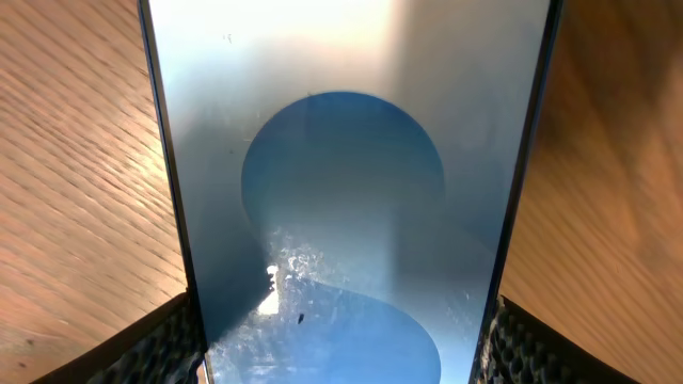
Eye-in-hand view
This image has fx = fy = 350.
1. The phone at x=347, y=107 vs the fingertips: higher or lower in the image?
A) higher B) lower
A
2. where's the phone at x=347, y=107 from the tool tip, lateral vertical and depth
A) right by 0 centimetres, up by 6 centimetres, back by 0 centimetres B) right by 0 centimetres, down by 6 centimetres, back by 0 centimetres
A
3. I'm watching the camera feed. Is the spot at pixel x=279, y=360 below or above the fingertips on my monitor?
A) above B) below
B
